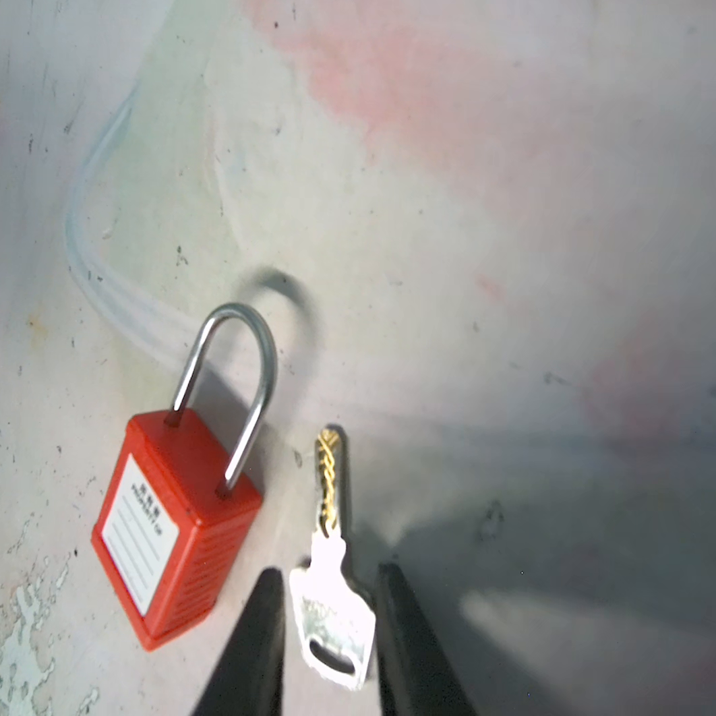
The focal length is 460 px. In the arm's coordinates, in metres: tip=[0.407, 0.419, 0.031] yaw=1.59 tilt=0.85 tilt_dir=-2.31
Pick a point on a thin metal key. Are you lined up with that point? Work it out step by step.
Thin metal key: pixel (333, 613)
Spot straight below the gripper: (342, 577)
Error right in the image ≈ -0.003 m
Error up in the image ≈ -0.009 m
Image right, in the arm's axes = (cos(yaw), sin(yaw)) = (cos(1.59), sin(1.59)) = (-0.019, 1.000)
Image up, in the arm's axes = (-sin(yaw), cos(yaw)) = (-1.000, -0.019)
Move = error right × image right + error up × image up = -0.003 × (-0.019, 1.000) + (-0.009) × (-1.000, -0.019) = (0.009, -0.003) m
Target = tip + move = (0.407, 0.419) + (0.009, -0.003) = (0.416, 0.416) m
Distance to move = √(0.009² + (-0.003)²) = 0.009 m
Lined up (within 0.02 m)? 0.009 < 0.02, so yes
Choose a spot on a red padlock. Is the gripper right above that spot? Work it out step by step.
Red padlock: pixel (180, 506)
Spot straight below the gripper: (342, 577)
Error right in the image ≈ -0.036 m
Error up in the image ≈ 0.011 m
Image right, in the arm's axes = (cos(yaw), sin(yaw)) = (cos(1.59), sin(1.59)) = (-0.019, 1.000)
Image up, in the arm's axes = (-sin(yaw), cos(yaw)) = (-1.000, -0.019)
Move = error right × image right + error up × image up = -0.036 × (-0.019, 1.000) + 0.011 × (-1.000, -0.019) = (-0.010, -0.036) m
Target = tip + move = (0.407, 0.419) + (-0.010, -0.036) = (0.397, 0.383) m
Distance to move = √((-0.010)² + (-0.036)²) = 0.037 m
Lined up (within 0.02 m)? 0.037 ≥ 0.02, so no
